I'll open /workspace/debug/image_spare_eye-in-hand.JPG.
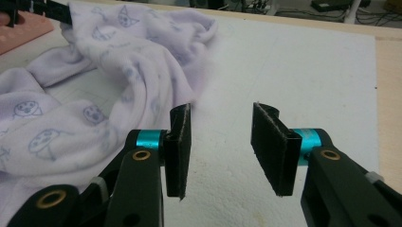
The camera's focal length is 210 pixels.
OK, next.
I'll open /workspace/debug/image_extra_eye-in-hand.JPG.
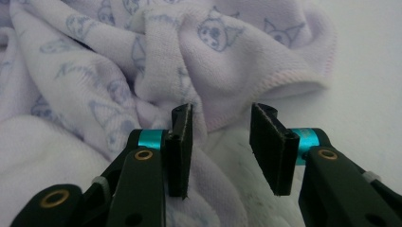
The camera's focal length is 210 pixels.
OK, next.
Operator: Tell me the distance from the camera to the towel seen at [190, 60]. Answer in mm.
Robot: 113 millimetres.
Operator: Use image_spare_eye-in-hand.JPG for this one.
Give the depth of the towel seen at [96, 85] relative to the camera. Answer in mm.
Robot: 274 millimetres.
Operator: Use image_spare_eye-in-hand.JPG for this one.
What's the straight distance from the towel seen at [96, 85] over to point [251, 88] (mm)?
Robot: 202 millimetres.
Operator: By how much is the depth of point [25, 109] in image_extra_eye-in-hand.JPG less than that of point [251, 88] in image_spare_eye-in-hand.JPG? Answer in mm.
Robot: 106 millimetres.
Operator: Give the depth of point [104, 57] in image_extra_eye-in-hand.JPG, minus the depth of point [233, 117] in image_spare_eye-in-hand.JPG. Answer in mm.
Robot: -85 millimetres.
